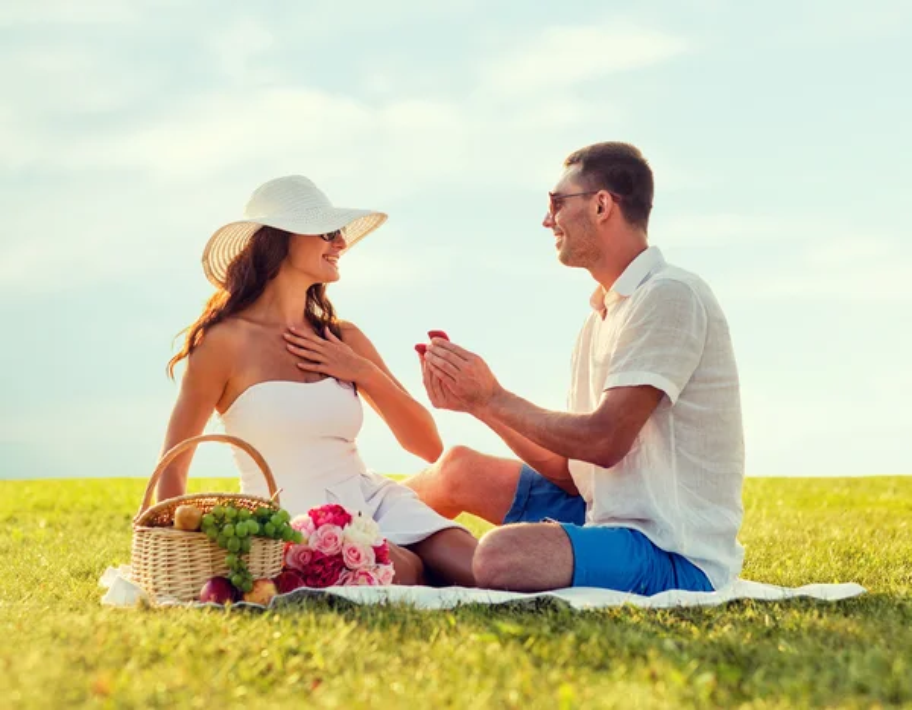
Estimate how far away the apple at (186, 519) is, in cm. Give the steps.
Edges: (173, 517), (202, 517)
True size ≈ 12.9 cm
Size in pixels = 202 − 173 = 29 px
Focal length ≈ 1070 px
Distance = focal length × true size ÷ size in pixels = 1070 × 12.9 ÷ 29 = 476.0 cm
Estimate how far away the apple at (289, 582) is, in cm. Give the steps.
Edges: (274, 586), (301, 575)
True size ≈ 13.4 cm
Size in pixels = √((301 − 274)² + (586 − 575)²) = 29 px
Distance = focal length × true size ÷ size in pixels = 1070 × 13.4 ÷ 29 = 494.4 cm
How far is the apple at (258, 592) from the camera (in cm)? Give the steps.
Edges: (243, 594), (277, 594)
True size ≈ 14.6 cm
Size in pixels = 277 − 243 = 34 px
Distance = focal length × true size ÷ size in pixels = 1070 × 14.6 ÷ 34 = 459.5 cm
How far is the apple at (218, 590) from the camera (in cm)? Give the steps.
Edges: (199, 595), (239, 595)
True size ≈ 17.7 cm
Size in pixels = 239 − 199 = 40 px
Distance = focal length × true size ÷ size in pixels = 1070 × 17.7 ÷ 40 = 473.5 cm
